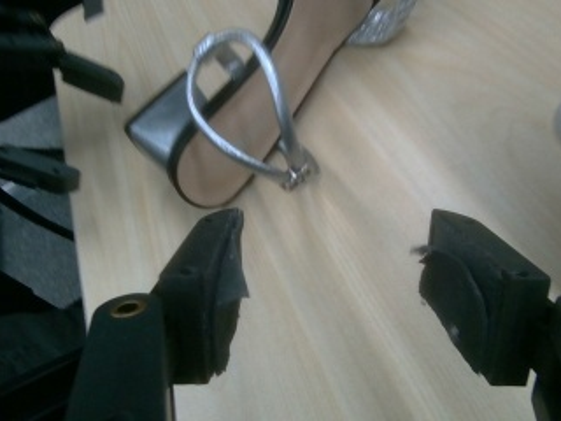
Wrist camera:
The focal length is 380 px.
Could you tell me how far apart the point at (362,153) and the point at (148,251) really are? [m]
It comes to 0.139 m.
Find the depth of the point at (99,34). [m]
0.363 m or so.
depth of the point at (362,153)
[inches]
Approximately 8.5 in.
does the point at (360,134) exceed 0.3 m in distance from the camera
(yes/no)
no
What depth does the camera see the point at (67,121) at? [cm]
I'd estimate 31.4 cm.
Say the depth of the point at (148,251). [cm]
Roughly 23.1 cm.
